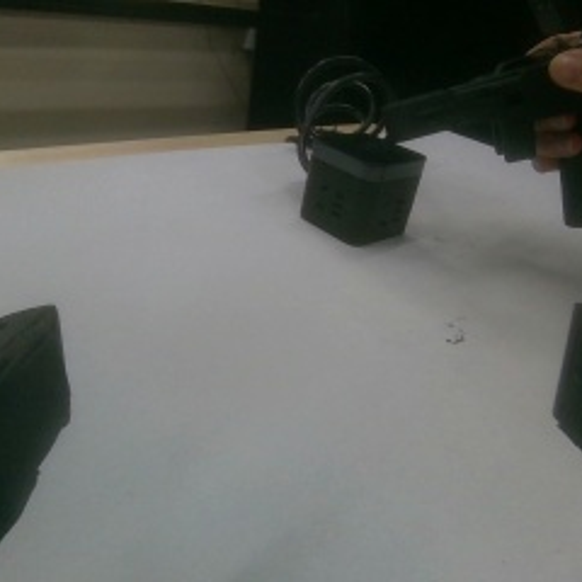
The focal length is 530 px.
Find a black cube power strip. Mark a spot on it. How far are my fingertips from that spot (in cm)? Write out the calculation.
Where the fingertips would meet: pixel (304, 326), depth: about 11.4 cm
Black cube power strip: pixel (364, 170), depth: about 32.3 cm
Ahead = object depth - fingertip depth = 32.3 - 11.4 = 20.9 cm
Right of the fingertips: about 5.5 cm
Down from the fingertips: about -8.1 cm
Straight-line distance = sqrt(ahead^2 + right^2 + down^2) = sqrt(20.9^2 + 5.5^2 + (-8.1)^2) = 23.1 cm
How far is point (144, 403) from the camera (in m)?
0.201
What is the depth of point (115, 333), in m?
0.235
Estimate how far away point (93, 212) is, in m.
0.337
